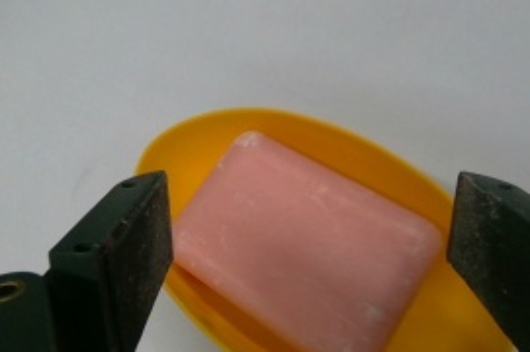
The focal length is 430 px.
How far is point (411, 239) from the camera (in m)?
0.122
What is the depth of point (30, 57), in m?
0.273
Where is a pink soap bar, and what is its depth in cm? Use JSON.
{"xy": [308, 249], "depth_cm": 12.5}
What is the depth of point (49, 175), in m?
0.230
